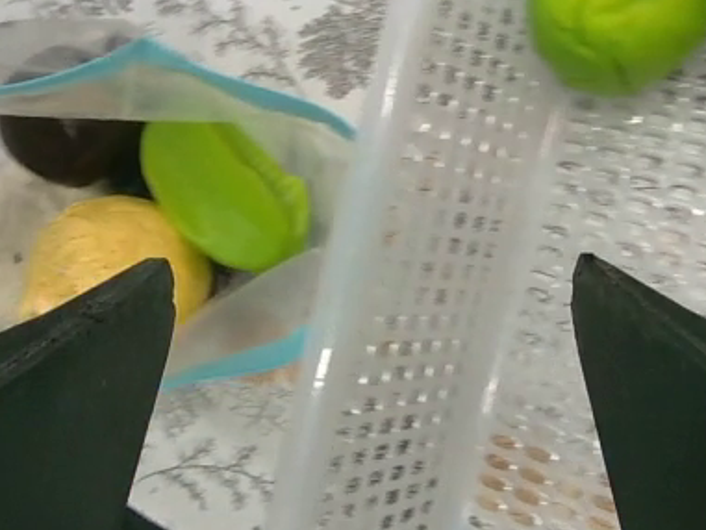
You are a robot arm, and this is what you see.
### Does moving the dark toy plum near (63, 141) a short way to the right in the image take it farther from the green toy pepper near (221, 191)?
No

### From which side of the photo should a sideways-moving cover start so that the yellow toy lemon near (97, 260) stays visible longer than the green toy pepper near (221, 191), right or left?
Right

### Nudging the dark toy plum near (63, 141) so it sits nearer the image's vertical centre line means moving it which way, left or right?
Right

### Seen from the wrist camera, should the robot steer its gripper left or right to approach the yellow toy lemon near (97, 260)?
Left

